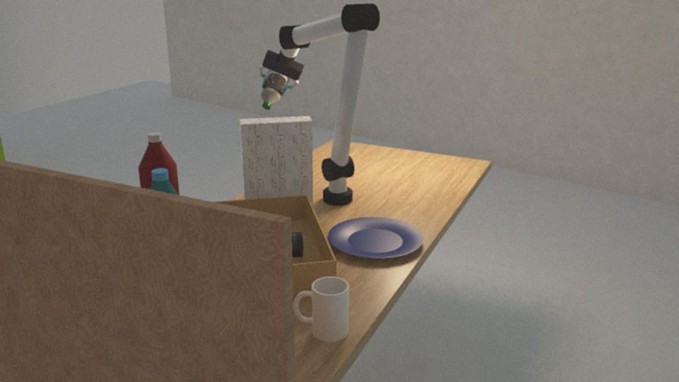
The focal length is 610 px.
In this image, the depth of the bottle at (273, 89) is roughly 2.10 meters.
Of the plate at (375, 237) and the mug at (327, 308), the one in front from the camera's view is the mug.
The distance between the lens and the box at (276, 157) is 1.65 meters.
